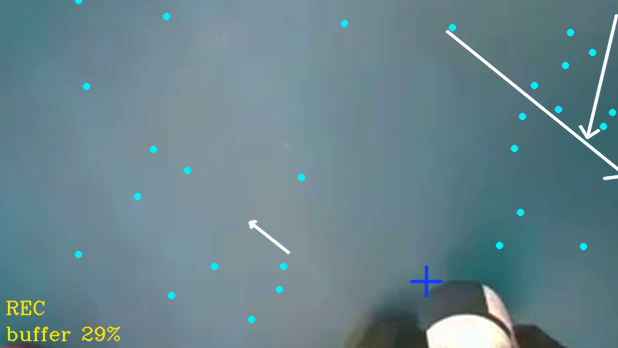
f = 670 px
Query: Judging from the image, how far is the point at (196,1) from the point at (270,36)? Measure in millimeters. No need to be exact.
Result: 19mm
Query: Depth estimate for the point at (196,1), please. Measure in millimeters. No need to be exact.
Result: 160mm
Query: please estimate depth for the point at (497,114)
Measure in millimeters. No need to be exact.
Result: 139mm
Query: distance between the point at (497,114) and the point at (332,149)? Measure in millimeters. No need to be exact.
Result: 38mm
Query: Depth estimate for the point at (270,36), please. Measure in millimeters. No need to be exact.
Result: 155mm
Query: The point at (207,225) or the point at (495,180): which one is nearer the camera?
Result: the point at (495,180)
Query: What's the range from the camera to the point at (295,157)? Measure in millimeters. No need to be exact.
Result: 159mm
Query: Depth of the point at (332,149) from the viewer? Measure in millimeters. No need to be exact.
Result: 155mm
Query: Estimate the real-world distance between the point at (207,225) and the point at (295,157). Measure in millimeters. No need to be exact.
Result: 31mm
